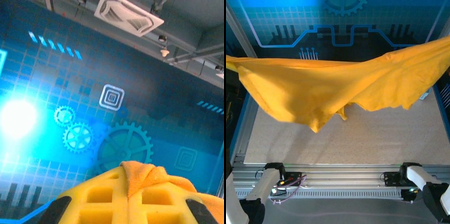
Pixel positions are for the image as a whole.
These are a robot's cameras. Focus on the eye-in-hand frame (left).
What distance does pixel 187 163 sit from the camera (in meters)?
0.872

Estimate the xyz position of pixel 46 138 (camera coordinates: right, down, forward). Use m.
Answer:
(-0.242, 0.098, 0.696)

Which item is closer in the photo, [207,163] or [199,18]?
[207,163]

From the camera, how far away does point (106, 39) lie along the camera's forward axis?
0.702m

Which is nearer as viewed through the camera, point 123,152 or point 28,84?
point 28,84

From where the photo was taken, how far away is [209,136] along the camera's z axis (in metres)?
0.884

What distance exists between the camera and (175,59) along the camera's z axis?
462.7 centimetres

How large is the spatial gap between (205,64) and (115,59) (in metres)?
4.551

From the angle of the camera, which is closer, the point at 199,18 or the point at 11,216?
the point at 11,216

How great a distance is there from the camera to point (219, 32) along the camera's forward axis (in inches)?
135.30

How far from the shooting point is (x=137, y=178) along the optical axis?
0.077 metres

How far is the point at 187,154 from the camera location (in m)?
0.866

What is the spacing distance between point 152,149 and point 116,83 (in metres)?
0.342

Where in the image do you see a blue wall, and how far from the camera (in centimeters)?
(46, 140), 69.6 centimeters

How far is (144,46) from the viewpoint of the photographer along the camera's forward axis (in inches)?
154.82

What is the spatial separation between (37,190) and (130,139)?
415mm

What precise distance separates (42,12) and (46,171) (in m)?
0.577

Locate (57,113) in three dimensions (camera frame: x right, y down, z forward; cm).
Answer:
(-20.3, 0.6, 69.4)
